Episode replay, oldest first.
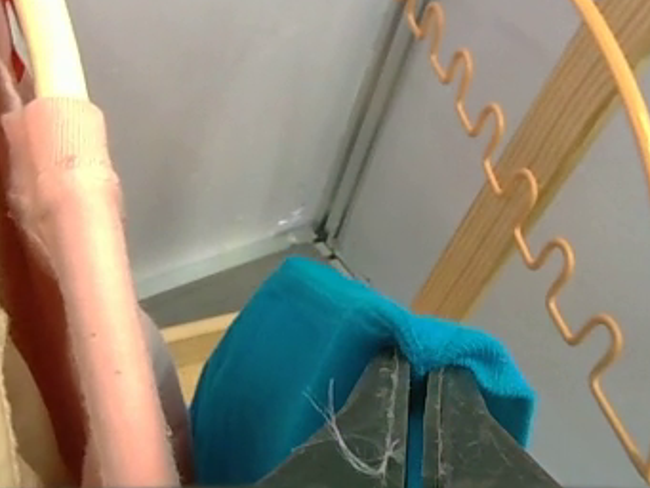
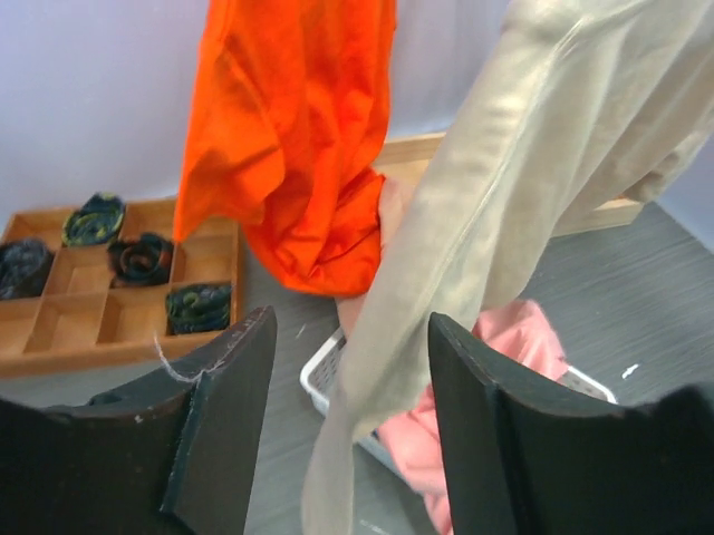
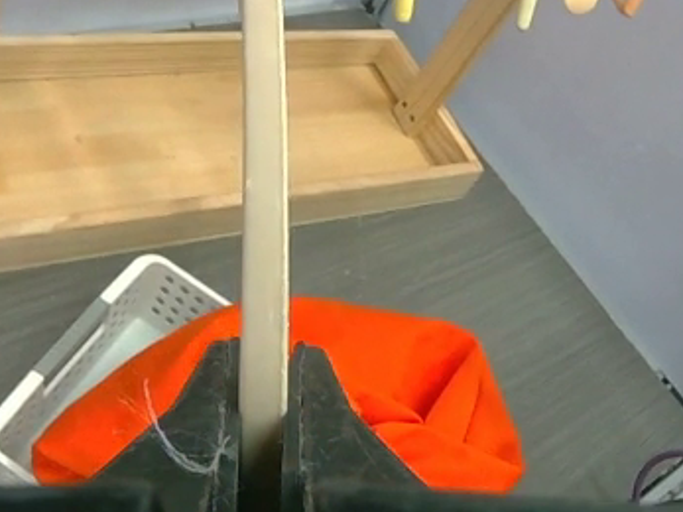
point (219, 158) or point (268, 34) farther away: point (219, 158)
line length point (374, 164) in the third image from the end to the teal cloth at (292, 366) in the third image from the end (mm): 716
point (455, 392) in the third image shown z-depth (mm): 515
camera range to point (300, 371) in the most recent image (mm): 124
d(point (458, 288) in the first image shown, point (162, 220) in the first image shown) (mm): 326
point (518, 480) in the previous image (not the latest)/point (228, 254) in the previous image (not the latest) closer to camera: point (518, 480) in the previous image (not the latest)
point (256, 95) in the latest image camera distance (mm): 119
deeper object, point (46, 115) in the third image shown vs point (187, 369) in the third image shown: point (46, 115) in the third image shown
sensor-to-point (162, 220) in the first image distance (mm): 767
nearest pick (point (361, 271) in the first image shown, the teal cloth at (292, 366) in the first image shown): teal cloth at (292, 366) in the first image shown
